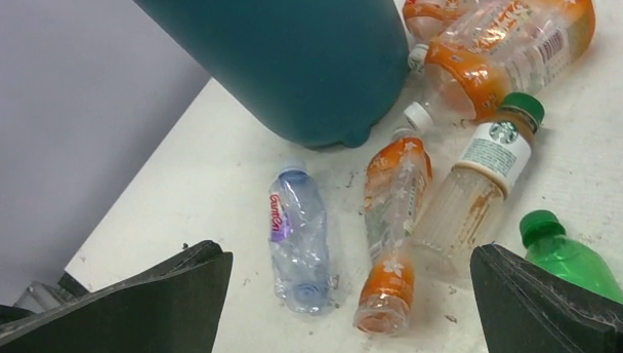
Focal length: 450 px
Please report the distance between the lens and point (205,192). About 631 mm.
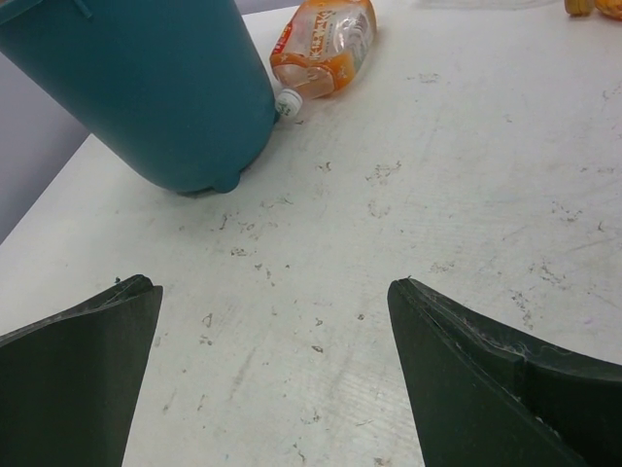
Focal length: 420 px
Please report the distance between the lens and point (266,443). About 323 mm.
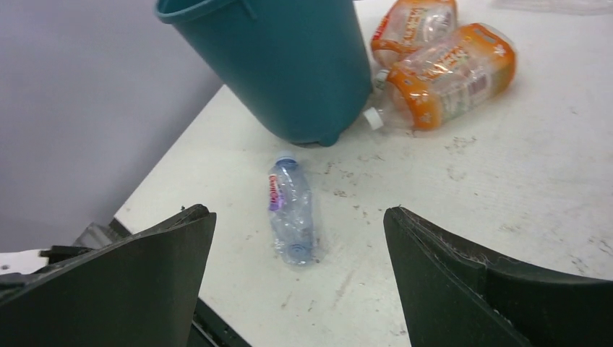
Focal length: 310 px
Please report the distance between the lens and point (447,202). About 373 mm.
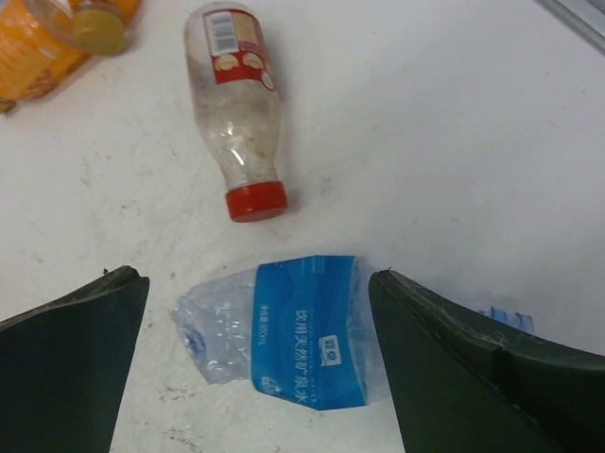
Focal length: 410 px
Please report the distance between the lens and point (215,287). About 251 mm.
